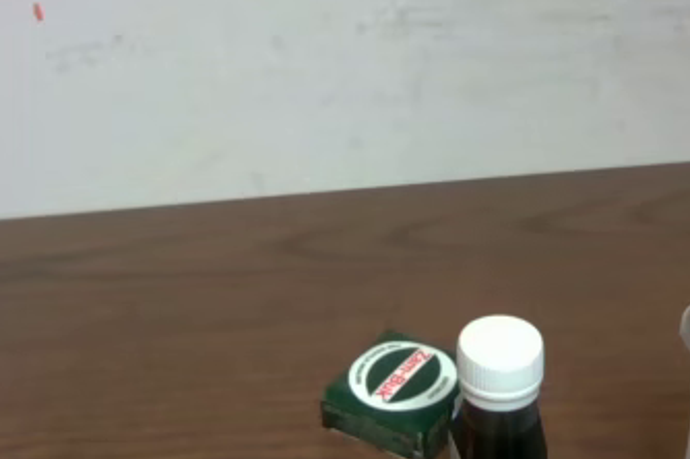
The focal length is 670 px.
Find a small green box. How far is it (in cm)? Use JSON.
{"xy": [389, 400], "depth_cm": 33.5}
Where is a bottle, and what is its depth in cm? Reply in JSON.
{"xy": [494, 443], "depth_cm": 23.4}
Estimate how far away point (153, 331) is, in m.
0.437
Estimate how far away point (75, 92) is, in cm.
53.3
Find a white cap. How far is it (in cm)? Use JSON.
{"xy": [498, 350], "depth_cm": 22.5}
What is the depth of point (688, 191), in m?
0.597
